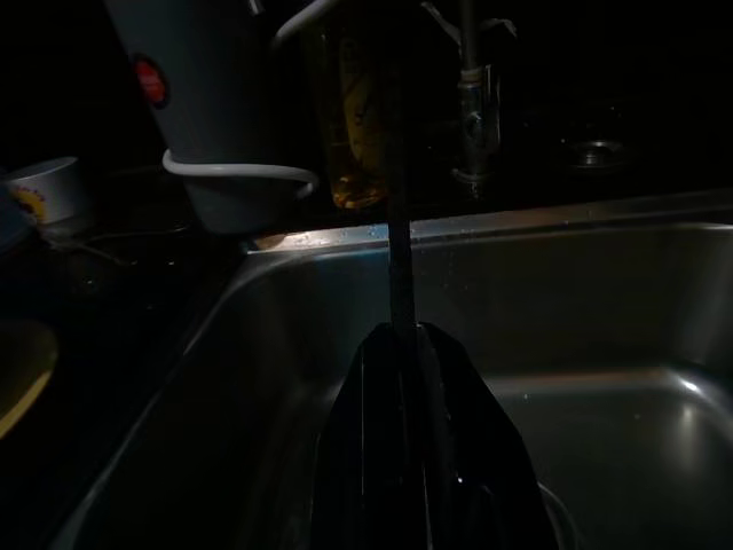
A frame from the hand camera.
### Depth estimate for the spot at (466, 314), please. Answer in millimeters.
About 470 mm from the camera.

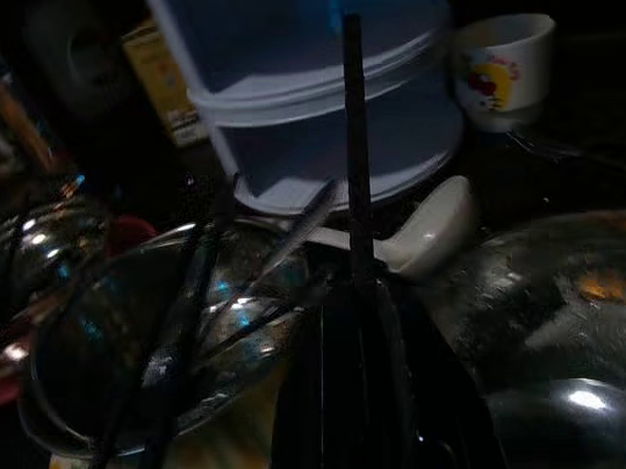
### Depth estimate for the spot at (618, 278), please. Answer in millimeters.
About 184 mm from the camera.

